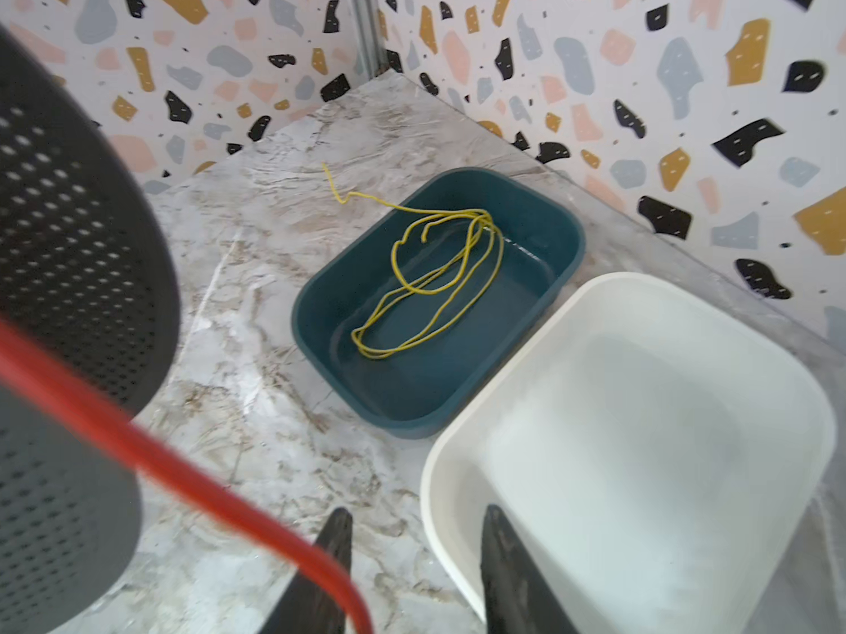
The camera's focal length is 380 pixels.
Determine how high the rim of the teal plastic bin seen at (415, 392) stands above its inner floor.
roughly 0.063 m
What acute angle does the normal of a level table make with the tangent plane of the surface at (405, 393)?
roughly 89 deg
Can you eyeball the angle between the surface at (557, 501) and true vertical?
roughly 90 deg
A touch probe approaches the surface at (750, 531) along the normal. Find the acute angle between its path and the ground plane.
roughly 4 deg
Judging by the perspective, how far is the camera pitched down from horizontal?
roughly 57 deg
